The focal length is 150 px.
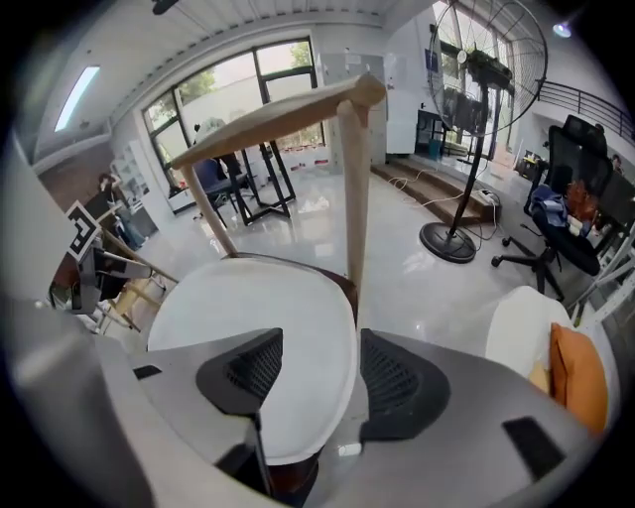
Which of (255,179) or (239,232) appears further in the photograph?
(255,179)

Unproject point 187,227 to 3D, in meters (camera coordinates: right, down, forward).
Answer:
(-2.201, -0.409, 1.965)

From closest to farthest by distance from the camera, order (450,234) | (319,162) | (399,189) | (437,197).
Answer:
(450,234), (437,197), (399,189), (319,162)

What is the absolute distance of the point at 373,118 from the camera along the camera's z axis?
1941 millimetres

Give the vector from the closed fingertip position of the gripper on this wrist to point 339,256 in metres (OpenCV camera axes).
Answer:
(0.130, -0.027, 0.890)

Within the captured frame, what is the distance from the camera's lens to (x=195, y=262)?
122.0 cm

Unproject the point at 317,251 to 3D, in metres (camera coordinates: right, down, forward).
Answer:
(-0.024, -0.008, 1.060)

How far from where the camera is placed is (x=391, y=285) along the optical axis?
2.542ft

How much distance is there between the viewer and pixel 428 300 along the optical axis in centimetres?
66.7

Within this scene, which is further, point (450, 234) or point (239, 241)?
point (239, 241)

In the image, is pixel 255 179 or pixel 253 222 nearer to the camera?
pixel 253 222

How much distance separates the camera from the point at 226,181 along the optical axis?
1.442 m

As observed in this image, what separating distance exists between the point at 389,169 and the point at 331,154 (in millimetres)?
1014

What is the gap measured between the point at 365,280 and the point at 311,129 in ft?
10.939

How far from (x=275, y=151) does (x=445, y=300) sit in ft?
6.306

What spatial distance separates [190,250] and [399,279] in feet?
6.679

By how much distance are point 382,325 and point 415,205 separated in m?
1.336

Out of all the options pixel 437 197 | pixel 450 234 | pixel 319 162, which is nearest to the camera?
pixel 450 234

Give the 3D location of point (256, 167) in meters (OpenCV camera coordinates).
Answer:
(-1.228, -1.618, 2.496)

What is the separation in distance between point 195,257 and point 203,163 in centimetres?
105.4

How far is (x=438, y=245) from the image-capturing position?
34.56 inches

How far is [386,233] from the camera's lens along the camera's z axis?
3.663 feet

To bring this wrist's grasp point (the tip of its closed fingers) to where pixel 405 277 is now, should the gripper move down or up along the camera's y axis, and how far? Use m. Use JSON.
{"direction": "down", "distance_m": 0.089}

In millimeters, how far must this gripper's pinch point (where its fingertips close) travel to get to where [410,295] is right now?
783

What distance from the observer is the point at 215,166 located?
147.3cm

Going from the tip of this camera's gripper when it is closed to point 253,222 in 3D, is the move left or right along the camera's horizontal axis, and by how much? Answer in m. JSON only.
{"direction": "left", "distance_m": 0.735}

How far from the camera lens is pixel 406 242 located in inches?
39.69
